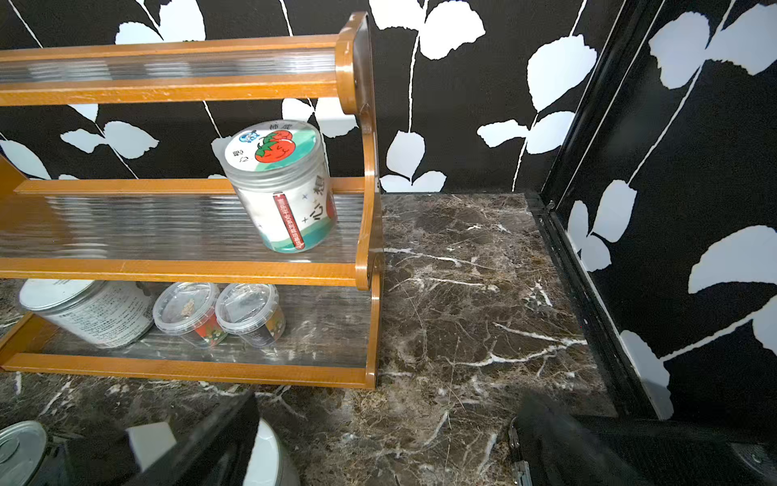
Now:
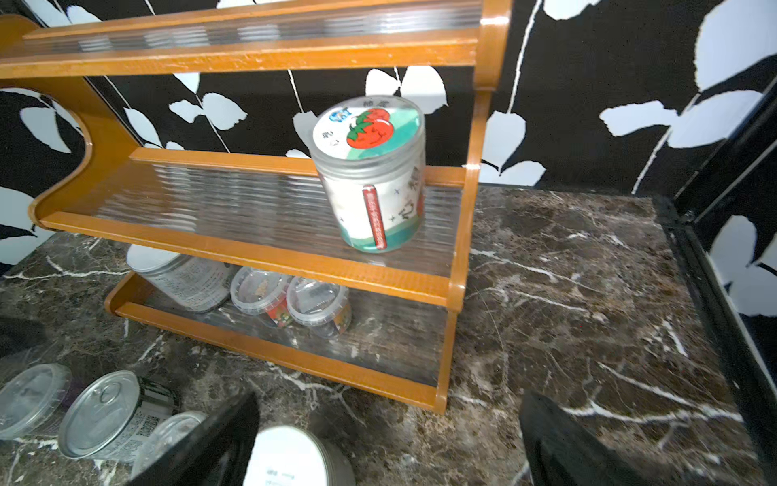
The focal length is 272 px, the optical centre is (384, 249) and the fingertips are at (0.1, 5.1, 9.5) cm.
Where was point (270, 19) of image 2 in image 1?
[176, 57]
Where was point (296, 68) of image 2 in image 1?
[202, 100]
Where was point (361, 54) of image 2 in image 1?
[254, 89]
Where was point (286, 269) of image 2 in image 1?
[211, 277]
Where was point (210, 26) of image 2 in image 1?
[112, 61]
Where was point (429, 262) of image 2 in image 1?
[342, 253]
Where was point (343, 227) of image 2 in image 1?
[262, 233]
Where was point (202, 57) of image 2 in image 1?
[110, 90]
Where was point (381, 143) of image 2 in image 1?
[285, 157]
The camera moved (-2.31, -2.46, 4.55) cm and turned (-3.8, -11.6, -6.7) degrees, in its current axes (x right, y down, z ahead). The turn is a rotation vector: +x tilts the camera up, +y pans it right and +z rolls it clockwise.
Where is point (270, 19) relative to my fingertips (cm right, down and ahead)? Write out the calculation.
Same point in image 1: (176, 57)
Lens distortion: small, but non-square pixels can throw off triangulation
Estimated depth ≈ 20.0 cm
Right of the camera ≈ -8.4 cm
Down from the camera ≈ -15.8 cm
Offset = (right, down, depth) − fingertips = (-8.4, -15.8, 20.0) − (0.1, 5.1, 9.5) = (-8.5, -20.9, 10.5) cm
Between the fingers? no
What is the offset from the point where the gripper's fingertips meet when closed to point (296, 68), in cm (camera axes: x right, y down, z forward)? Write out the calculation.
Same point in image 1: (202, 100)
Lens distortion: small, but non-square pixels can throw off triangulation
Estimated depth ≈ 14.2 cm
Right of the camera ≈ -4.6 cm
Down from the camera ≈ -8.8 cm
Offset = (right, down, depth) − fingertips = (-4.6, -8.8, 14.2) − (0.1, 5.1, 9.5) = (-4.7, -13.9, 4.7) cm
Between the fingers? no
